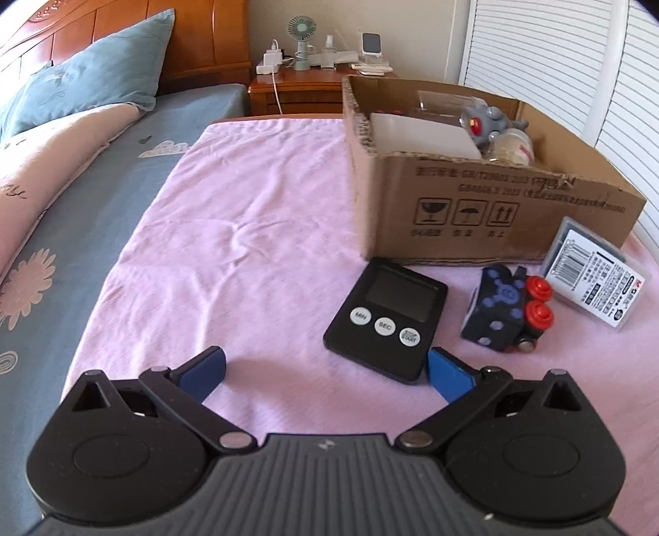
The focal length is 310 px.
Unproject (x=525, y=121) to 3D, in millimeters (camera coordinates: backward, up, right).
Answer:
(-267, 180, 232)

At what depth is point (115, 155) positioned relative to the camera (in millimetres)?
520

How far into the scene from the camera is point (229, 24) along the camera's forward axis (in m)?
0.714

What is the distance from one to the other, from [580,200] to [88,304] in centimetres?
46.3

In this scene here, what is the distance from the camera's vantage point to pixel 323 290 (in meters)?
0.184

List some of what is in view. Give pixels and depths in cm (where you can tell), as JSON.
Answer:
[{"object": "white container", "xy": [425, 133], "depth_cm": 20.7}, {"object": "wooden nightstand", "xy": [295, 88], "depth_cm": 74.9}, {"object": "grey toy", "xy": [485, 119], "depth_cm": 26.6}, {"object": "blue pillow", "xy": [95, 77]}, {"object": "black timer", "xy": [384, 320], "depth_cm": 15.9}, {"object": "cardboard box", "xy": [473, 214], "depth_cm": 16.4}]

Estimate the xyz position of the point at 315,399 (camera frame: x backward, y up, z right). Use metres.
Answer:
(-0.140, -0.059, -0.005)

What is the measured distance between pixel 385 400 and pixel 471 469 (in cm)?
9.4

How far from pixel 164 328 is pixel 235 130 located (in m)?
0.288

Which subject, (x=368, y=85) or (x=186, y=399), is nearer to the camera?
(x=186, y=399)

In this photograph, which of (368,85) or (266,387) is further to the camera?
(368,85)

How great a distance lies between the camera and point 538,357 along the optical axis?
149 mm

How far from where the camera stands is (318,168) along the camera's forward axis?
0.280 metres

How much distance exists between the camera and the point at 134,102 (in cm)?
63.1

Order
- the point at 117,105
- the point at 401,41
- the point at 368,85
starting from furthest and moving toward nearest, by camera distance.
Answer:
the point at 401,41, the point at 117,105, the point at 368,85

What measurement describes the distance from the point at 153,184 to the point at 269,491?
0.513 meters

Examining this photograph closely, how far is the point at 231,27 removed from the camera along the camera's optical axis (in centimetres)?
72.0

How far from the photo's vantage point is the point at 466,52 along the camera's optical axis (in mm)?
907
